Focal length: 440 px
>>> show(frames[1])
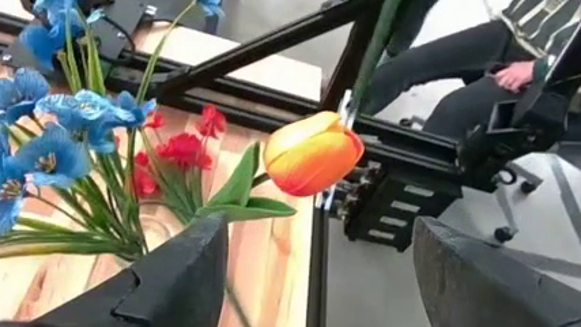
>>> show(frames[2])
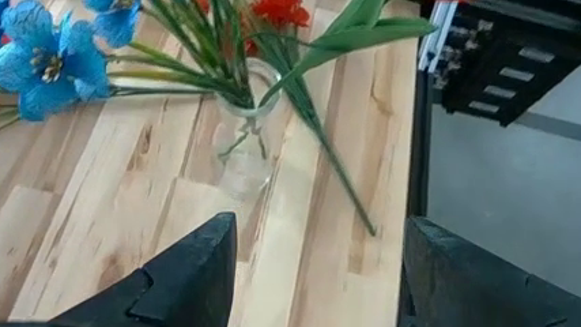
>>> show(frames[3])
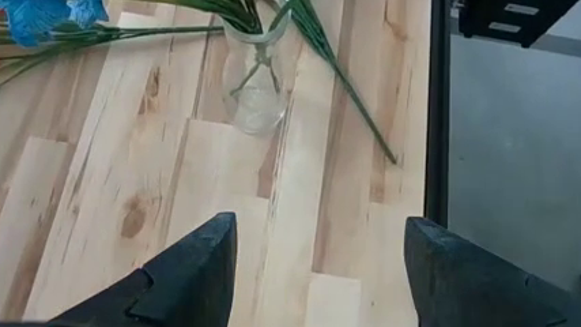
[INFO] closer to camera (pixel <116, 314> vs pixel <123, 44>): pixel <116, 314>
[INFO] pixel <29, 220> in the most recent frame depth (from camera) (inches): 14.2
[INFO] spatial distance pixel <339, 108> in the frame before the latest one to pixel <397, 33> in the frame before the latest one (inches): 10.4
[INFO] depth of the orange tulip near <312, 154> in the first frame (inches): 7.7
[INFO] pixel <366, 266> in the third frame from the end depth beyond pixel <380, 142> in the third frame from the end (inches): 35.4
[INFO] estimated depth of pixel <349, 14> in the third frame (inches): 18.0
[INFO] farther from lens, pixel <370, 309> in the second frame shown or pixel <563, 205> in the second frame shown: pixel <563, 205> in the second frame shown
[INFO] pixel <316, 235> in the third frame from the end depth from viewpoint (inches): 21.1
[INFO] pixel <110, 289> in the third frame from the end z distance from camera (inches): 2.6
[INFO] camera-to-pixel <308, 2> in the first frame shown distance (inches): 97.7
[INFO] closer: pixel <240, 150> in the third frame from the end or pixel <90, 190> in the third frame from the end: pixel <90, 190> in the third frame from the end
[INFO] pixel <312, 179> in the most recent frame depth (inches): 15.6
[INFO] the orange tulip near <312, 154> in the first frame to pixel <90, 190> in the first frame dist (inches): 5.9
